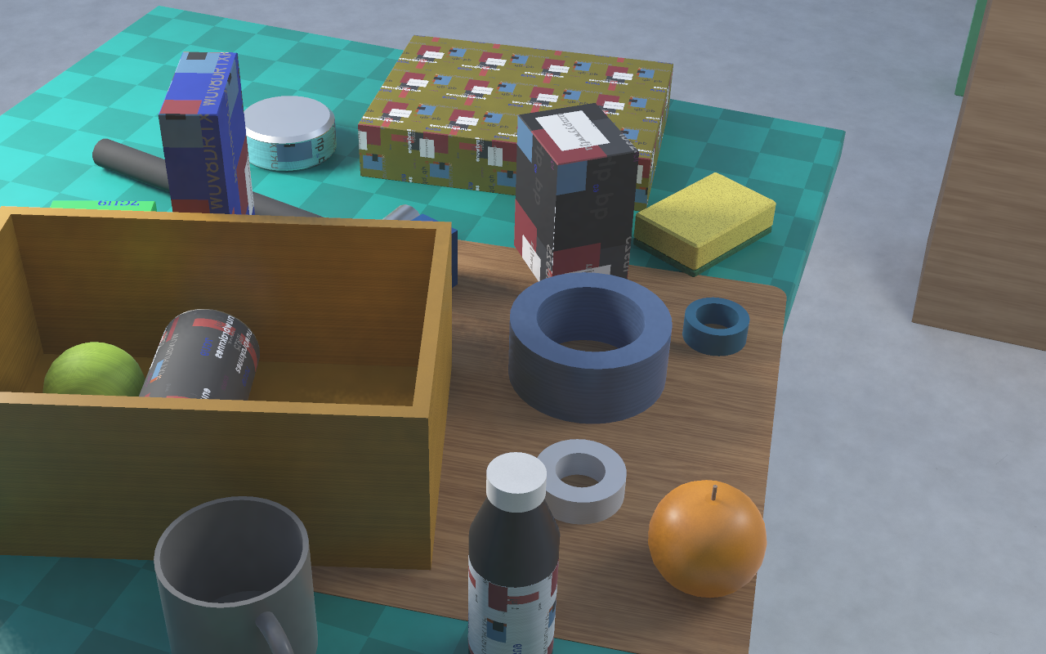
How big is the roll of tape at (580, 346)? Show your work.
Physical size ≈ 10.9 cm
Edges: (509, 342), (668, 353)
Size in pixels = √((668 - 509)² + (353 - 342)²) = 159 px
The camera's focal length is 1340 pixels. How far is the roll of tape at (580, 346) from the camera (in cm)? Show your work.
Depth = focal length · physical size / size in pixels = 1340 · 10.9 / 159 = 91.9 cm
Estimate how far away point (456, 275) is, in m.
1.034
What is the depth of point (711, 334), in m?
0.966
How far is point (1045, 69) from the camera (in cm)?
190.1
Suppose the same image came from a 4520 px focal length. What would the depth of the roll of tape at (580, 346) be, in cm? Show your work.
Depth = focal length · physical size / size in pixels = 4520 · 10.9 / 159 = 309.9 cm
